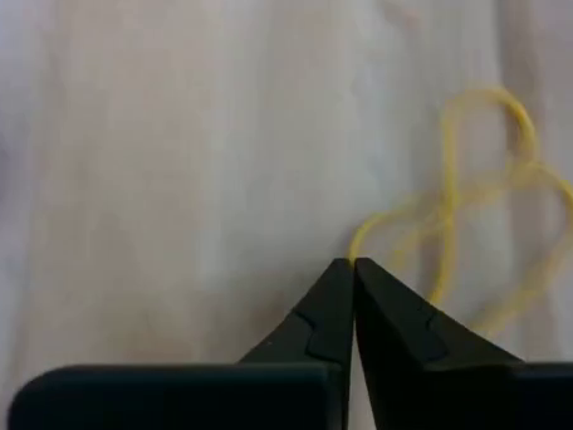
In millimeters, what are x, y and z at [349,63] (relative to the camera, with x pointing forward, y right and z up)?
(118, 19, 44)

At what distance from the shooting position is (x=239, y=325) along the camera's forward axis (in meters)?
0.11

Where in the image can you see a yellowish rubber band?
(447, 204)

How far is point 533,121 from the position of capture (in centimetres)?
11.3

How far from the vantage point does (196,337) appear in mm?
107

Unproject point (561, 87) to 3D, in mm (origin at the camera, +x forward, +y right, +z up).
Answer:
(114, 82, 38)

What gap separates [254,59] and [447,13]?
60 millimetres

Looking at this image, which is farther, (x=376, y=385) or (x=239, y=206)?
(x=239, y=206)

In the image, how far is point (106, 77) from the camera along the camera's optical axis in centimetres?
12.0

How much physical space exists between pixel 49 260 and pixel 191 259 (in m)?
0.04

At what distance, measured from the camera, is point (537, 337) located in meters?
0.10

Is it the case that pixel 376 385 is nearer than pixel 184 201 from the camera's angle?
Yes

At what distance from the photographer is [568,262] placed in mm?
106

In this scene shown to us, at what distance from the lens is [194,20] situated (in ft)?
0.40

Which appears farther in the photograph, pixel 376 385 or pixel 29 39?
pixel 29 39

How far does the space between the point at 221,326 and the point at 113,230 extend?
38 mm

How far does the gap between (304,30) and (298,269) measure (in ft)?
0.23

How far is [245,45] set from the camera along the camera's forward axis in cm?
12.0
